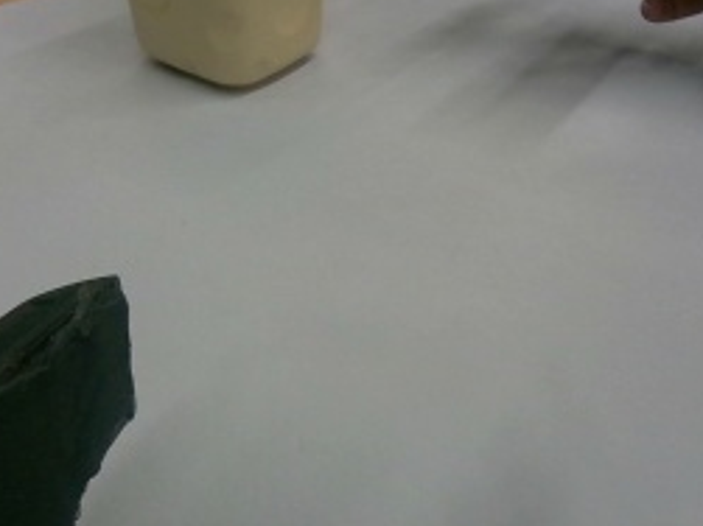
Please determine whether point (x=455, y=68) is closer to the camera than point (x=421, y=317). (Y/N) -> N
Estimate depth: point (x=572, y=488). [mm] Number only. -> 168
Pick the farther one: point (x=180, y=267) or point (x=695, y=395). -> point (x=180, y=267)
What's the camera's distance to point (x=161, y=345) (mm)? Number only. -> 199
How far back from the lens is point (x=387, y=130) (mm)? Number only. -> 304
What is the direct line distance between point (x=572, y=488) and point (x=387, y=130) (mm)? Number only. -> 193
